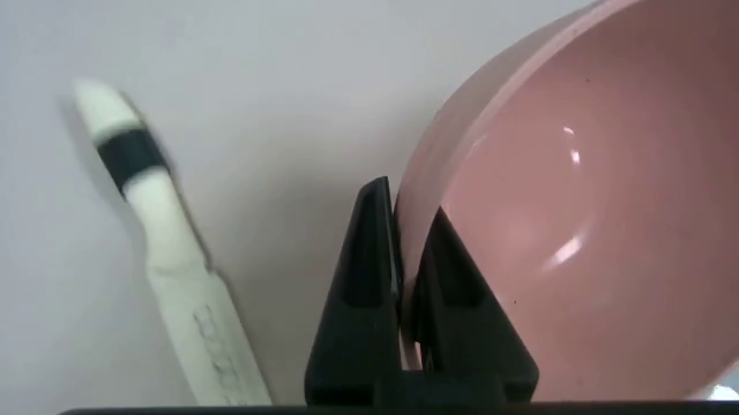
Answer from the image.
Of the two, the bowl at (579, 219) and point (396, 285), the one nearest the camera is point (396, 285).
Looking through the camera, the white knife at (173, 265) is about 16.1 cm away.
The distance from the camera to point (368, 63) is 24.9 cm.
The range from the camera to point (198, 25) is 21.9 cm.
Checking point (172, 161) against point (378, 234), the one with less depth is point (378, 234).
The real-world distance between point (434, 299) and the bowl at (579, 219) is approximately 10.3 cm.
